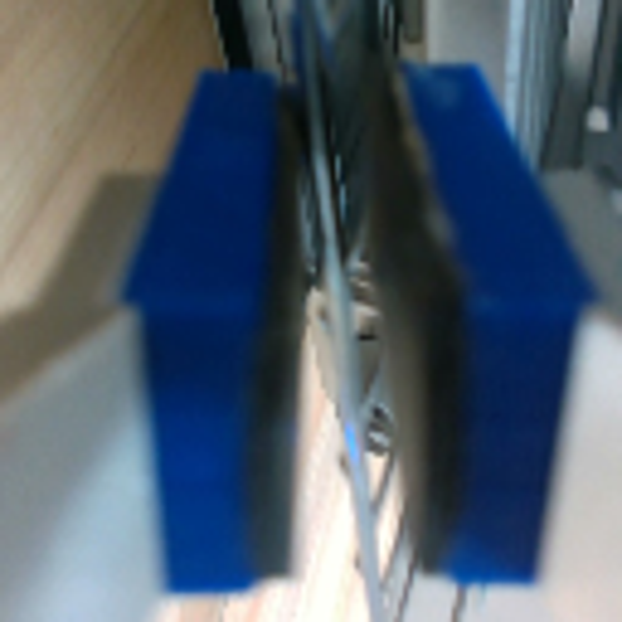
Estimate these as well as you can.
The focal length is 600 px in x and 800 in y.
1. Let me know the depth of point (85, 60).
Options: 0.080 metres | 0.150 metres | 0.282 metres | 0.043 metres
0.150 metres
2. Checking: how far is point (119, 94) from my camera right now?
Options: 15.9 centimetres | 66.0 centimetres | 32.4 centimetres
15.9 centimetres
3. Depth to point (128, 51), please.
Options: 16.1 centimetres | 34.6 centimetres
16.1 centimetres
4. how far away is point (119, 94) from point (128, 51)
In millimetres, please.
10 millimetres.
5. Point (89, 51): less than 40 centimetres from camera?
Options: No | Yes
Yes
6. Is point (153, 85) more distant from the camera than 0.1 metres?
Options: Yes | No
Yes
